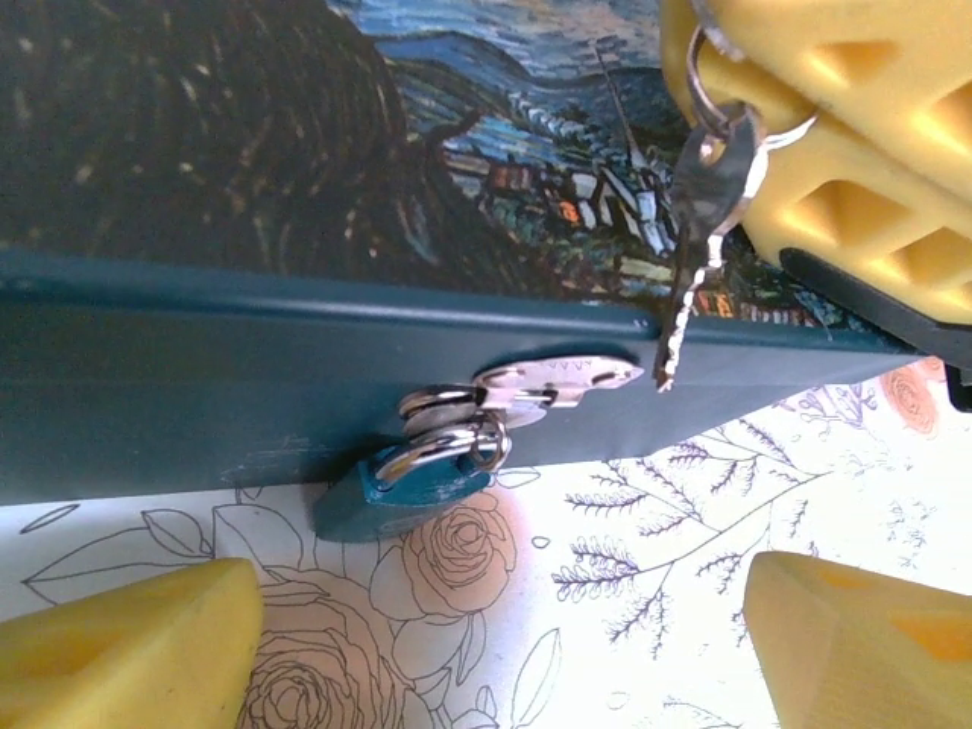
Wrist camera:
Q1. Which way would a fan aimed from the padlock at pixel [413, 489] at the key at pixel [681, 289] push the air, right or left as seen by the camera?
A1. right

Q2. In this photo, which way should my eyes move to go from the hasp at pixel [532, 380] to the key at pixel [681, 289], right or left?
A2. right

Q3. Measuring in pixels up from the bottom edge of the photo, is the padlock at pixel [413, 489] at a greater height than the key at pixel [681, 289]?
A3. no

